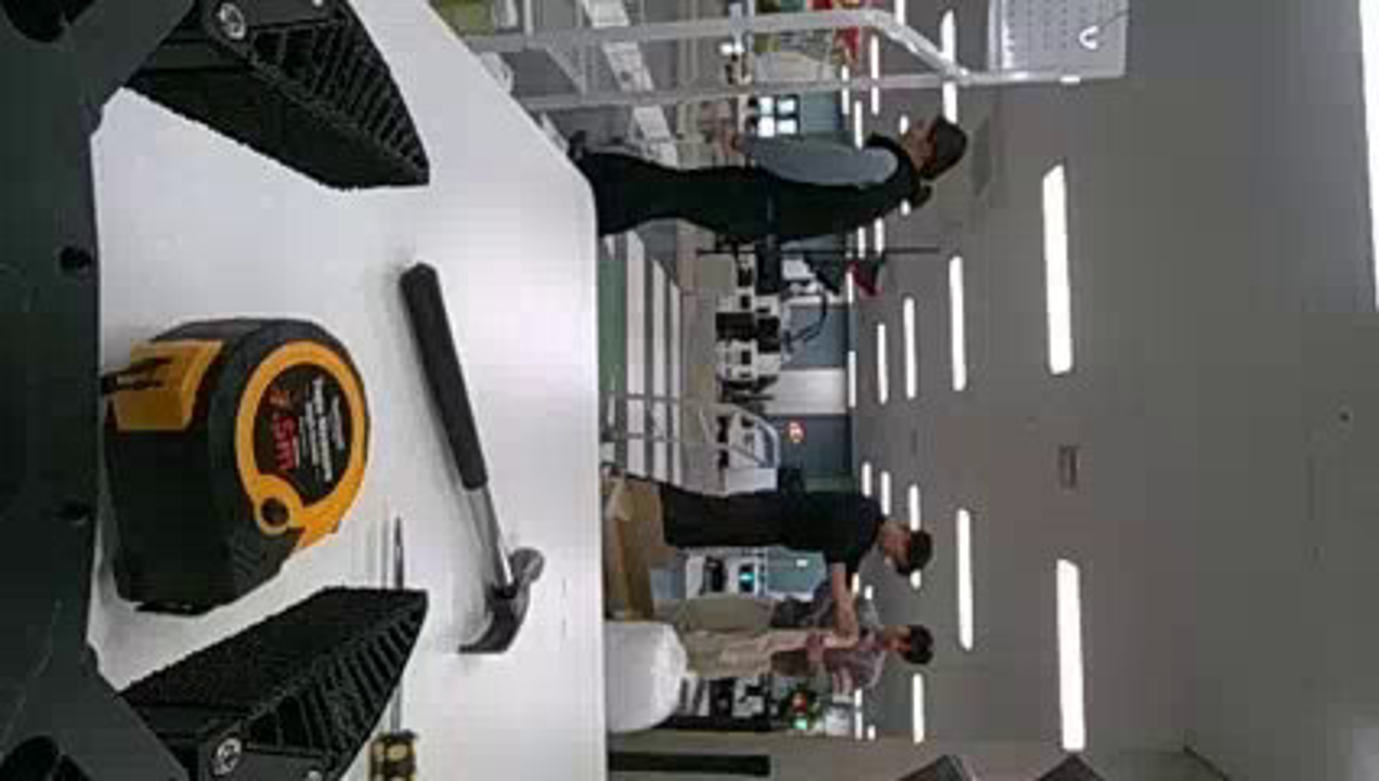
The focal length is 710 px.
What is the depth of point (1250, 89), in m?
2.67
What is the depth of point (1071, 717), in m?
4.18
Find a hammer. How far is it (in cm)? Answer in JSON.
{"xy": [515, 567], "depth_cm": 49.2}
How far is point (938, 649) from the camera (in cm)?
774.5
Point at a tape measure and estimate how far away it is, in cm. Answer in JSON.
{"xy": [235, 421], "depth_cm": 19.8}
